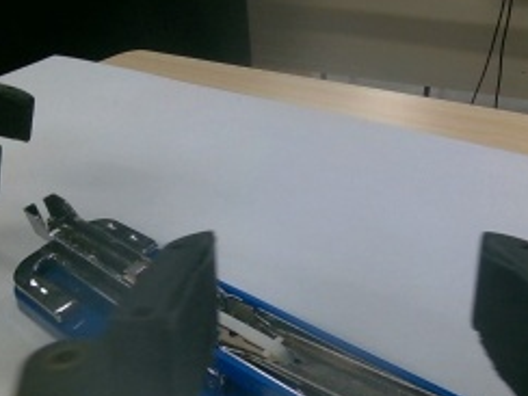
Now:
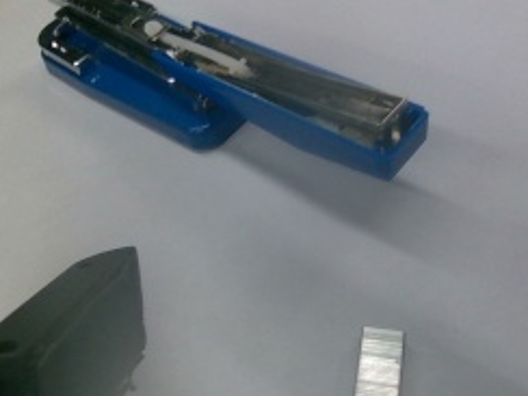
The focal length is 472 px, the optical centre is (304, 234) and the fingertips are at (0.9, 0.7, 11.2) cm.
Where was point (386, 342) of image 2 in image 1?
out of view
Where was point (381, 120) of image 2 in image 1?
out of view
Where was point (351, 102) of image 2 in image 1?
out of view
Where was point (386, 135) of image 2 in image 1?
out of view
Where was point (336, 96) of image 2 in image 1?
out of view
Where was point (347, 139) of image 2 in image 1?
out of view
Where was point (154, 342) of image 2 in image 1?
out of view
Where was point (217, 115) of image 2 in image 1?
[236, 395]
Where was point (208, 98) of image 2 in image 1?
[226, 375]
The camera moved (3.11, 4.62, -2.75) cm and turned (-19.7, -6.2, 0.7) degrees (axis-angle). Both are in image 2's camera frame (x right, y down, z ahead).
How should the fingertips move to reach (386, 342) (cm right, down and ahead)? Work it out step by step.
Same point in image 1: out of view, so can't triangulate
Depth by eye ≈ 13.8 cm
Right of the camera = (x − centre x) × depth / focal length = (386 − 304) × 13.8 / 472 = 2.4 cm
Down from the camera = (y − centre y) × depth / focal length = (342 − 234) × 13.8 / 472 = 3.2 cm
From the fingertips = (right, down, depth) − fingertips = (2.4, 3.2, 13.8) − (0.9, 0.7, 11.2) = (1.5, 2.5, 2.6) cm
Between the fingers? no
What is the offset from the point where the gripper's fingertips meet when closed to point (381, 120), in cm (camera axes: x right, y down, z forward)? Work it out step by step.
Same point in image 1: out of view, so can't triangulate
Depth by eye ≈ 13.8 cm
Right of the camera = (x − centre x) × depth / focal length = (381 − 304) × 13.8 / 472 = 2.3 cm
Down from the camera = (y − centre y) × depth / focal length = (120 − 234) × 13.8 / 472 = -3.3 cm
From the fingertips = (right, down, depth) − fingertips = (2.3, -3.3, 13.8) − (0.9, 0.7, 11.2) = (1.4, -4.0, 2.6) cm
Between the fingers? no
